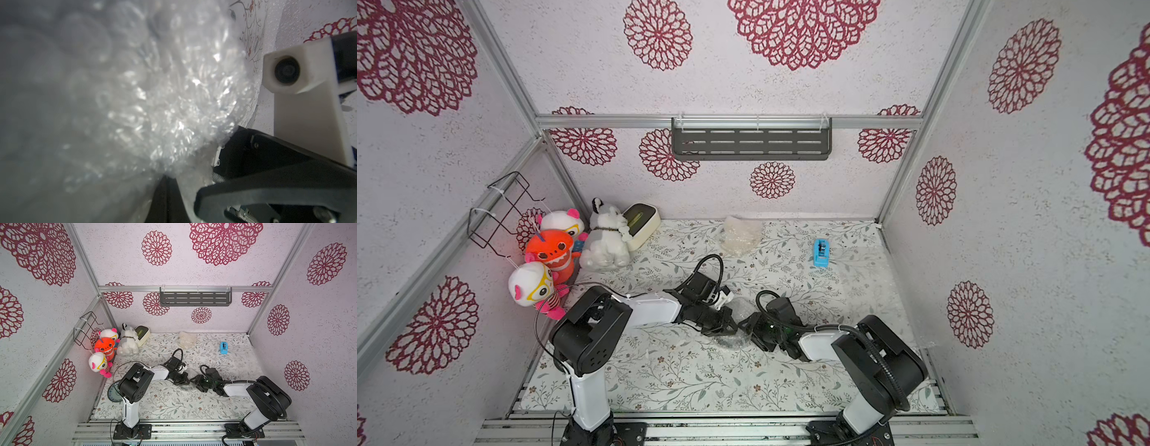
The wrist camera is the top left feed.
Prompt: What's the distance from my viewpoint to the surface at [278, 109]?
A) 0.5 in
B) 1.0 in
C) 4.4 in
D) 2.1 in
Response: C)

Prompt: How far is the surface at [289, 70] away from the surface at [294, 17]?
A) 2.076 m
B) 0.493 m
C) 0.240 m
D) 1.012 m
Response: B)

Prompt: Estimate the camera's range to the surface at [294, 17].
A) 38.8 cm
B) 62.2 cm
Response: A)

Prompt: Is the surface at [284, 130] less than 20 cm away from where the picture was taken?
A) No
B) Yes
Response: B)

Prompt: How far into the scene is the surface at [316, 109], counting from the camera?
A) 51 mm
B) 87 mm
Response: B)

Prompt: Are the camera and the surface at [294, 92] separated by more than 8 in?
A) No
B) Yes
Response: A)

